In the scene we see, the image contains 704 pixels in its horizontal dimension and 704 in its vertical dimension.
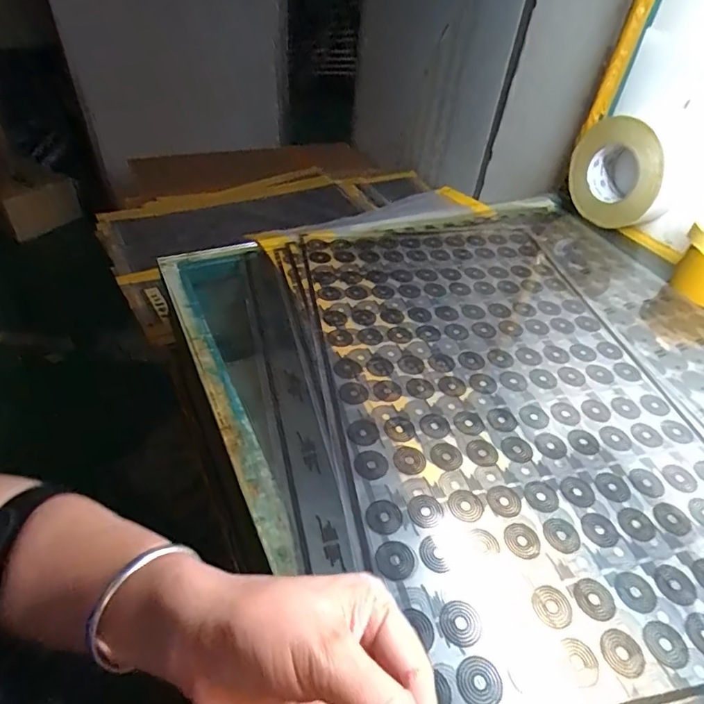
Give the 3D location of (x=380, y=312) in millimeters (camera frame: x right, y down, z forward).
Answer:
(30, -42, 502)

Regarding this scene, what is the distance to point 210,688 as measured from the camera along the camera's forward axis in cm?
19.7

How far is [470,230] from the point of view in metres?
0.644

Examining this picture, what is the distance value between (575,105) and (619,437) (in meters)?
0.821

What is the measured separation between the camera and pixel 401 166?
1488 millimetres

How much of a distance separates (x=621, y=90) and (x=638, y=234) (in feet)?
0.653

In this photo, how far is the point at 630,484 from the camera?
367 millimetres

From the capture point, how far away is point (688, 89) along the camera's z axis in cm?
62.7

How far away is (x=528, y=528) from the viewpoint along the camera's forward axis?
1.089 ft

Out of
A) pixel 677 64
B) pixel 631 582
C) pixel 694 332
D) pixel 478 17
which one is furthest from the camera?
pixel 478 17

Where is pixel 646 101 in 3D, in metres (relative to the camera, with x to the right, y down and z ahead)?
(0.410, -0.348, 0.666)

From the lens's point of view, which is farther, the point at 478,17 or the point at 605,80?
the point at 478,17

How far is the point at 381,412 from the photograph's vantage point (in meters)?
0.399

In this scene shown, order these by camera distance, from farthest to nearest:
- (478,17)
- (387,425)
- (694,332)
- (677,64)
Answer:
(478,17), (677,64), (694,332), (387,425)

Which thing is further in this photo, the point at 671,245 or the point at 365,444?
the point at 671,245

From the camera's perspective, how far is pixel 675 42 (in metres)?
0.625

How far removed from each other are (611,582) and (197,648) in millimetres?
258

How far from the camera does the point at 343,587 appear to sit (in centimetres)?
21.8

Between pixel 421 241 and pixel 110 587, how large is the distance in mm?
508

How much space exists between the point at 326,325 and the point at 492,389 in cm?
16.9

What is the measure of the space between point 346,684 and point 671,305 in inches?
22.20

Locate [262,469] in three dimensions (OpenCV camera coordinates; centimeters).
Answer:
(-6.7, 8.8, 35.7)

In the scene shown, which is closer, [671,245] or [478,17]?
[671,245]
